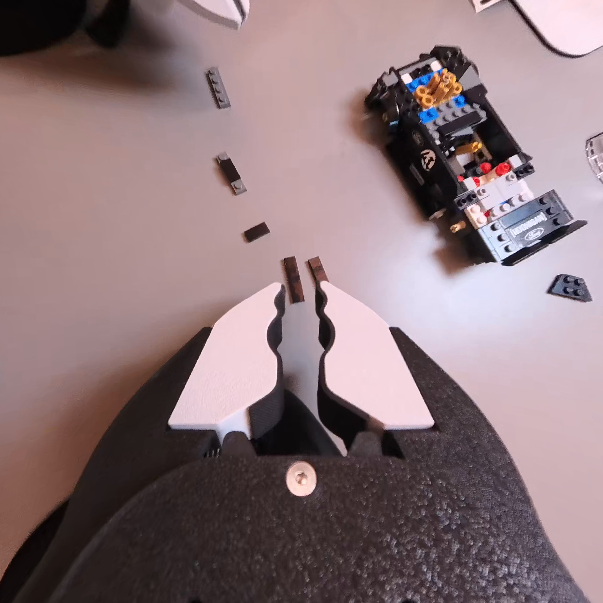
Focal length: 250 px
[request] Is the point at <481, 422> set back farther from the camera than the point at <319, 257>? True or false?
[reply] False
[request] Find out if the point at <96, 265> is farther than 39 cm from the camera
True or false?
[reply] False
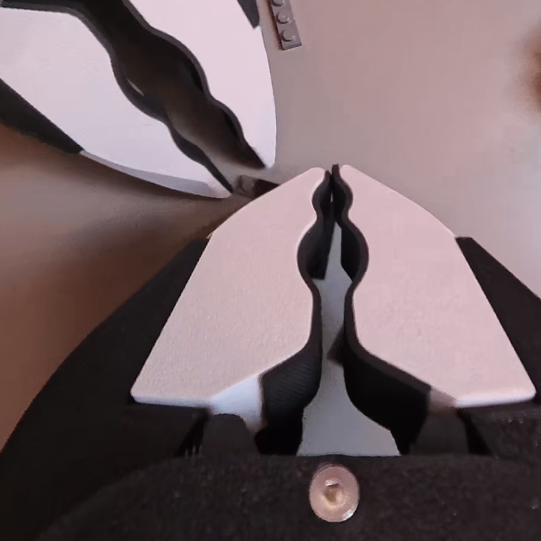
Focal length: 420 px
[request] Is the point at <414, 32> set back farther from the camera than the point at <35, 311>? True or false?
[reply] False
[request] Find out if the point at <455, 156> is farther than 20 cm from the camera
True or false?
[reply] False
